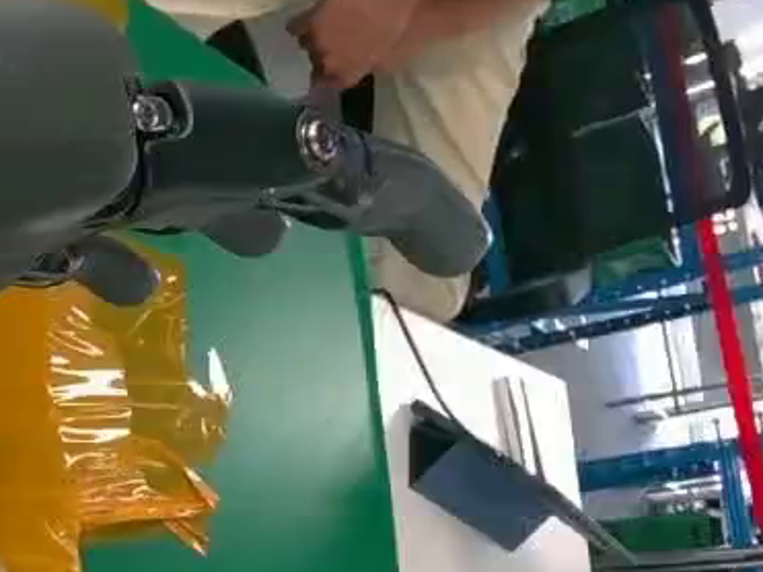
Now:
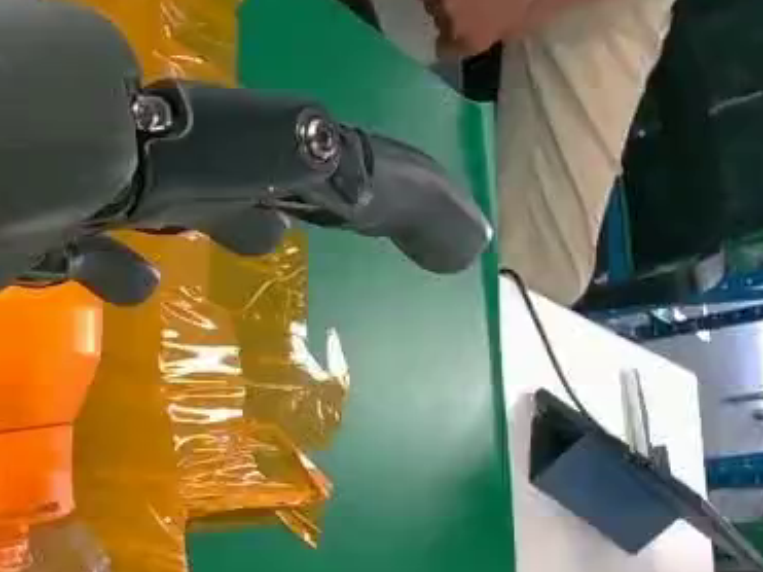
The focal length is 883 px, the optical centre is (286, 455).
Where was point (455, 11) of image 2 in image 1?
[327, 46]
